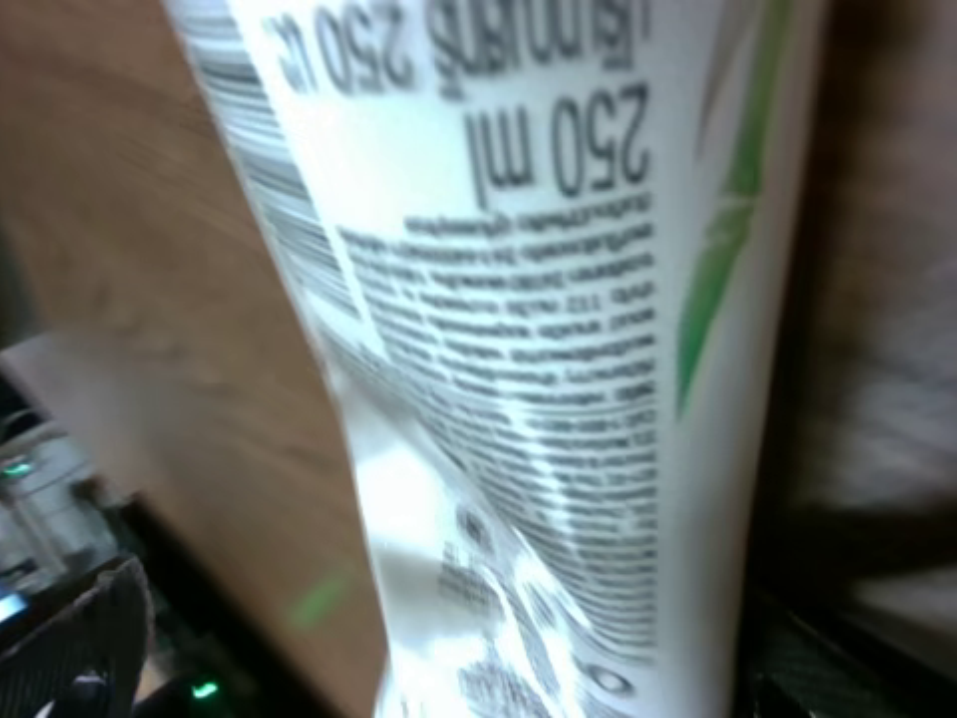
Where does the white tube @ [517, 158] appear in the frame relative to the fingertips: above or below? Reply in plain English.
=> The white tube @ [517, 158] appears above the fingertips in the frame.
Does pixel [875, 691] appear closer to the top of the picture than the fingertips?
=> No.
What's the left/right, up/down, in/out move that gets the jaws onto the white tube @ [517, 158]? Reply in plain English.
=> In the tool frame, the white tube @ [517, 158] is offset from the fingertips by 0.7 cm to the right, 6.4 cm up and 1.8 cm back.
